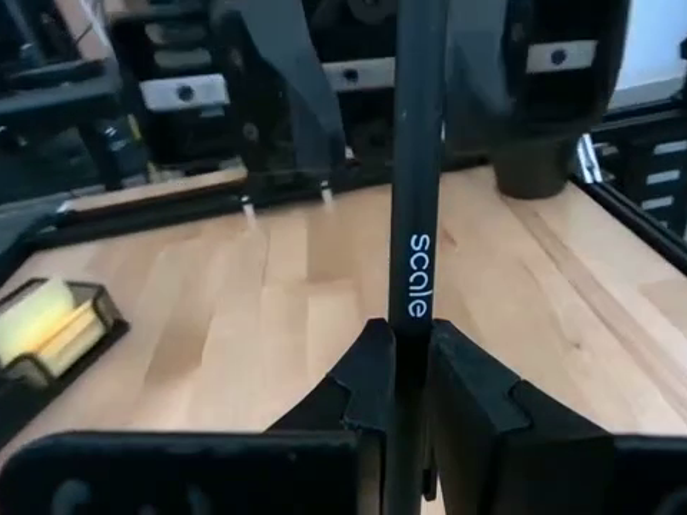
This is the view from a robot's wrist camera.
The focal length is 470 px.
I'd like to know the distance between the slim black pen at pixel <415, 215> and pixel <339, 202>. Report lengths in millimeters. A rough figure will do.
The distance is about 524 mm.
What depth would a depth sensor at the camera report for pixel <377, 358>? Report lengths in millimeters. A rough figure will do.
81 mm or so.
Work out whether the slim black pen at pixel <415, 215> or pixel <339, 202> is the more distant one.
That's pixel <339, 202>.
